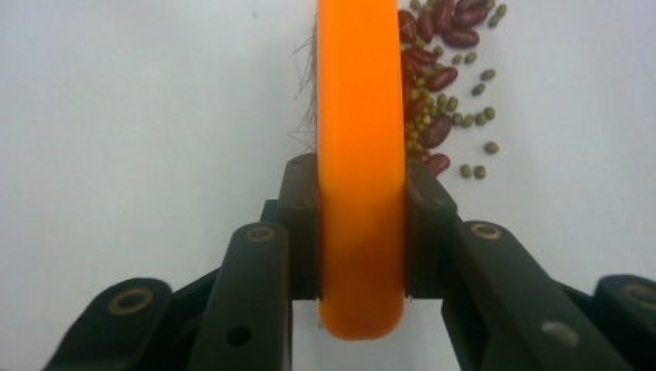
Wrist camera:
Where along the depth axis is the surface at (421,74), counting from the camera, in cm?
I'd estimate 15 cm.
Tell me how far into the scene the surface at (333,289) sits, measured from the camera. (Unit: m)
Roughly 0.09 m.
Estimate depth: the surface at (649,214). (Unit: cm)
The depth is 13 cm.
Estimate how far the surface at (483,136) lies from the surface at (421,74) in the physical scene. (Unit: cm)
Estimated: 4 cm.
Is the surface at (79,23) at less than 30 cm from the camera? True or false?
True
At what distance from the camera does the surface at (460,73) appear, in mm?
Depth: 149 mm.
